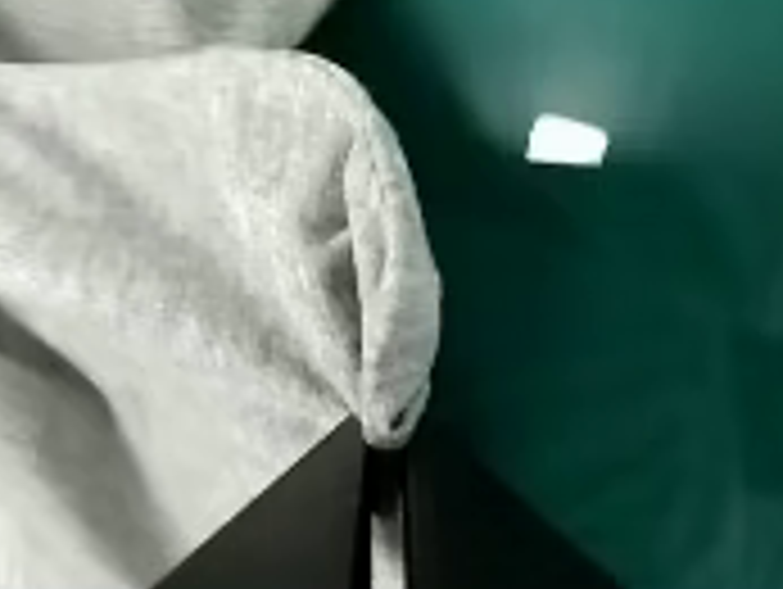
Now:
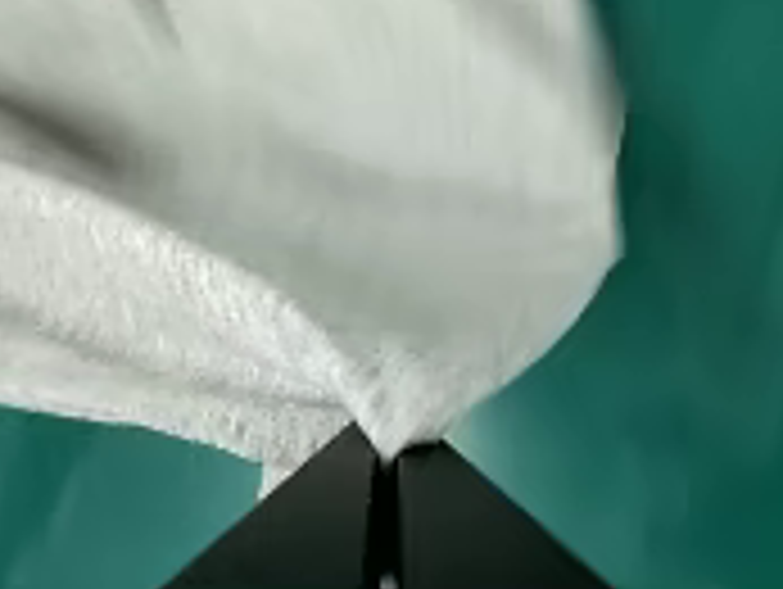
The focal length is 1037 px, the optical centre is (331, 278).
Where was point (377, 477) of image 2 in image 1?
on the gripper
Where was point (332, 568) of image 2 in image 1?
on the gripper
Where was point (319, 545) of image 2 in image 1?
on the gripper
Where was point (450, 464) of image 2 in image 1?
on the gripper
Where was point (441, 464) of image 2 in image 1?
on the gripper
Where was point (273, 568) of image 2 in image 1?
on the gripper
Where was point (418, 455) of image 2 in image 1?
on the gripper
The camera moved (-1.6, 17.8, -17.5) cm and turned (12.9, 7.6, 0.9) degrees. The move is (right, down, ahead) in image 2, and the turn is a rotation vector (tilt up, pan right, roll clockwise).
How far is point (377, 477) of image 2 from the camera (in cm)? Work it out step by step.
Same point in image 1: it moves with the camera, so can't triangulate
Depth ~ 14.4 cm
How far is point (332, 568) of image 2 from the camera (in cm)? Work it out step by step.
Same point in image 1: it moves with the camera, so can't triangulate
Depth ~ 11.4 cm
